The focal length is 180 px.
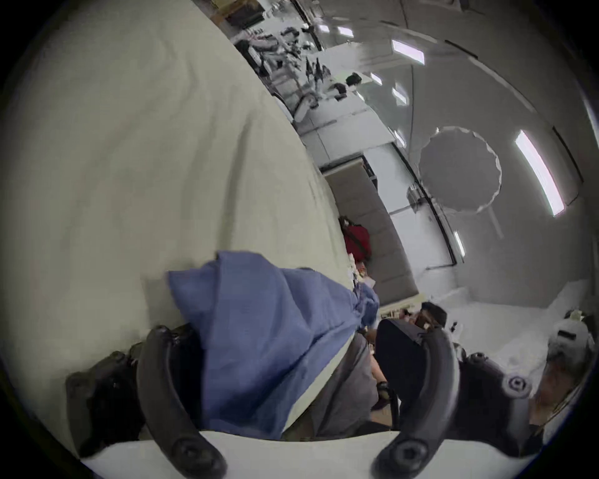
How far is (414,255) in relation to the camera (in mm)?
5874

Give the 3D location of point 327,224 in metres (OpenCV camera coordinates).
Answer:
(0.106, -0.058, 0.672)

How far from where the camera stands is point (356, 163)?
1364 millimetres

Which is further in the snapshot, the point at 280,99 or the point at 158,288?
the point at 280,99

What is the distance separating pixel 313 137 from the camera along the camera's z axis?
3069 mm

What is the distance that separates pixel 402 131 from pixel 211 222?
9731 mm

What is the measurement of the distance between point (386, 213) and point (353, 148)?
6.750ft

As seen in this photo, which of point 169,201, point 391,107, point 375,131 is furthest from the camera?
point 391,107

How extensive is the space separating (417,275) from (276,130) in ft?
24.524

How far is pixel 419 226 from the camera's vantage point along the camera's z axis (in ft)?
19.361

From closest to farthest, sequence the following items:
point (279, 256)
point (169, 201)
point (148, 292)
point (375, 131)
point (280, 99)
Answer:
point (148, 292), point (169, 201), point (279, 256), point (280, 99), point (375, 131)

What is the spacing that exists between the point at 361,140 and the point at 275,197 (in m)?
3.083

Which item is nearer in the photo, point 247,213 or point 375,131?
point 247,213

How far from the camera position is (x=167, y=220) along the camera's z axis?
0.285 ft

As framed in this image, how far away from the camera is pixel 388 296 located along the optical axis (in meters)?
0.991

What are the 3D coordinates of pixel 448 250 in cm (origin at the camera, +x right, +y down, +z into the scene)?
(566.5, 39.2, 521.8)

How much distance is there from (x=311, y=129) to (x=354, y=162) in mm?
2368

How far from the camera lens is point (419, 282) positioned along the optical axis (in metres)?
5.904

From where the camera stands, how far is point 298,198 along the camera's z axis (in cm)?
40.3

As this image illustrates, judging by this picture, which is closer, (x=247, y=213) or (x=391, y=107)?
(x=247, y=213)

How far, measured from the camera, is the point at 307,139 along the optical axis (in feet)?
10.240

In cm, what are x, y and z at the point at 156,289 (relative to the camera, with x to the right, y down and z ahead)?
(-7.2, 2.5, 6.8)

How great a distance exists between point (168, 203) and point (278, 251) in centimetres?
14.4
